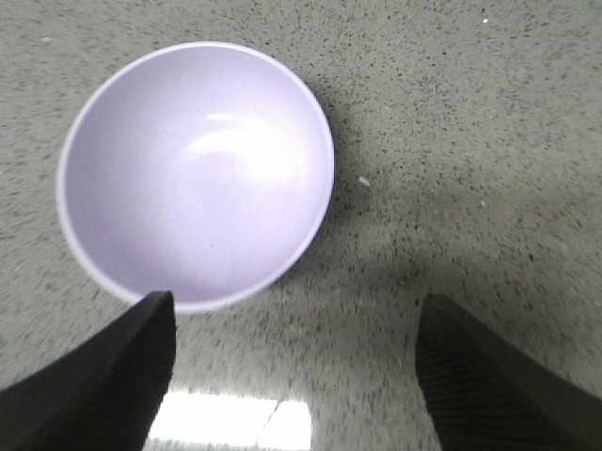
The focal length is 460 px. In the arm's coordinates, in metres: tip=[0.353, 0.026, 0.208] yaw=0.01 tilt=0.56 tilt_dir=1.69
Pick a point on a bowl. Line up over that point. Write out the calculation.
Bowl: at (195, 178)
Going straight down, the gripper lands at: (310, 312)
Offset right in the image ≈ -0.069 m
Offset up in the image ≈ 0.078 m
Image right, in the arm's axes = (cos(yaw), sin(yaw)) = (cos(0.01), sin(0.01)) = (1.000, 0.010)
Image up, in the arm's axes = (-sin(yaw), cos(yaw)) = (-0.010, 1.000)
Move = offset right × image right + offset up × image up = -0.069 × (1.000, 0.010) + 0.078 × (-0.010, 1.000) = (-0.070, 0.077) m
Target = tip + move = (0.353, 0.026) + (-0.070, 0.077) = (0.283, 0.103) m
Distance to move = √((-0.070)² + 0.077²) = 0.104 m
Already lined up (within 0.02 m)? 0.104 ≥ 0.02, so no
